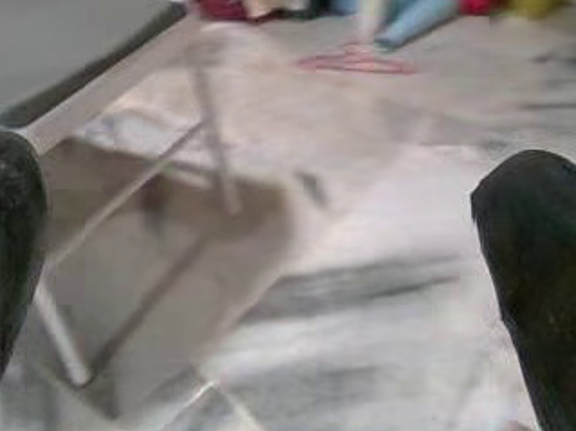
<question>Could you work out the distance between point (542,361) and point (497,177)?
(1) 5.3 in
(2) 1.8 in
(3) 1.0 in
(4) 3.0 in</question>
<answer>(3)</answer>
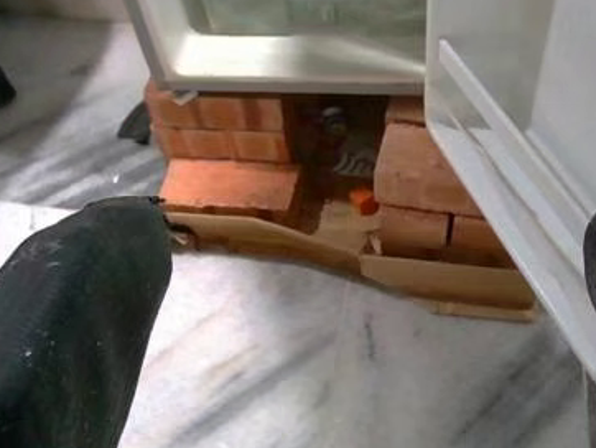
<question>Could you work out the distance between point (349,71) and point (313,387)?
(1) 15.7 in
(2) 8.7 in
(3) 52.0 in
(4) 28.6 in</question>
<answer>(1)</answer>
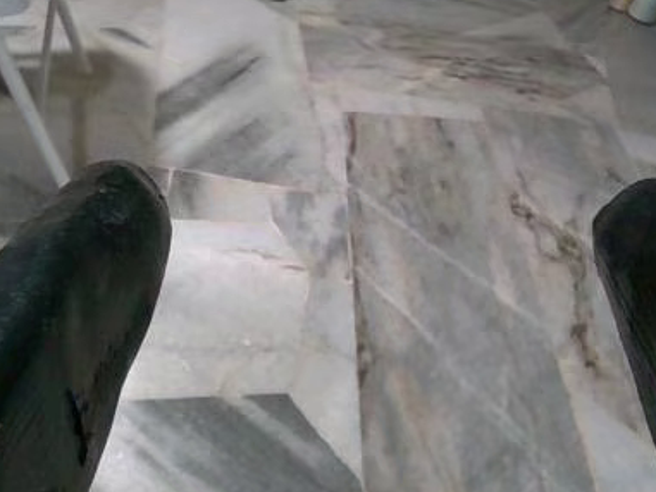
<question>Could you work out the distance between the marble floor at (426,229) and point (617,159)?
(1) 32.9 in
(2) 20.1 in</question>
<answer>(2)</answer>
